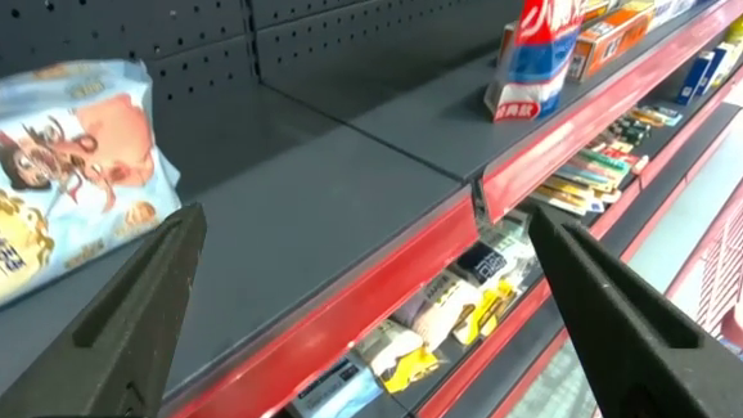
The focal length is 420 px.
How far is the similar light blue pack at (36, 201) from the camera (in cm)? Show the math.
Actual size ≈ 12.2 cm
Opposite edges: (0, 79), (59, 275)
Size in the image = √((59 - 0)² + (275 - 79)²) = 205 px
Distance = focal length · actual size / size in the image = 420 · 12.2 / 205 = 25.0 cm
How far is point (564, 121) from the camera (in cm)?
40.8
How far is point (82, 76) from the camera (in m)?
0.253
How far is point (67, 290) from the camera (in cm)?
27.1
